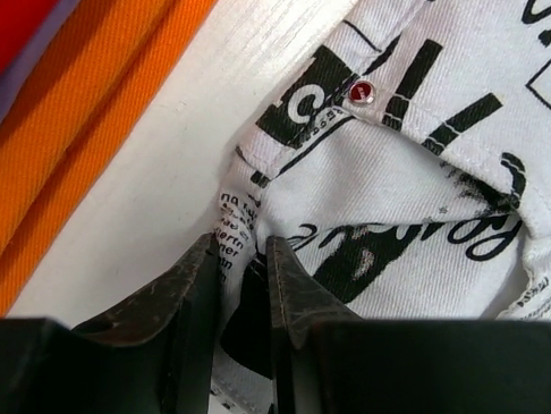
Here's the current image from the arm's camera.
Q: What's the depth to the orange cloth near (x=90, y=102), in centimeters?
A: Roughly 11.7 centimeters.
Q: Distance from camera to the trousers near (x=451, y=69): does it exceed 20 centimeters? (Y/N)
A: N.
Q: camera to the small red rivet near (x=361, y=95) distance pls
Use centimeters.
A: Roughly 13.3 centimeters.
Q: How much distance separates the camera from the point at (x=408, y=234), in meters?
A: Roughly 0.145 meters.
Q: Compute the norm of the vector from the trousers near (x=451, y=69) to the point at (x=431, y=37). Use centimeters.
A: Roughly 1.1 centimeters.
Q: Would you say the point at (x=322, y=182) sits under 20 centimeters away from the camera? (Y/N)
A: Y.
